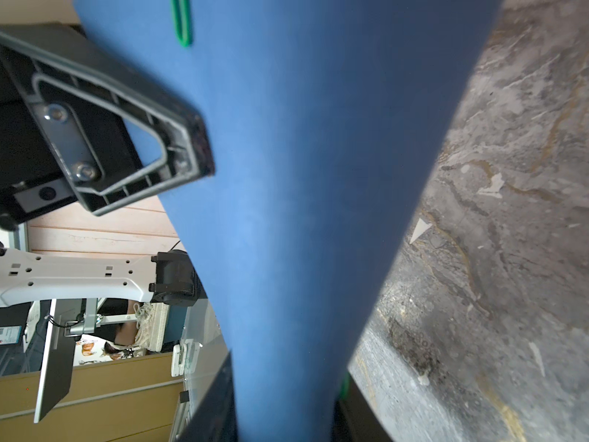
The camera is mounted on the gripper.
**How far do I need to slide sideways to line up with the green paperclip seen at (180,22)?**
Approximately 22 mm to the left.

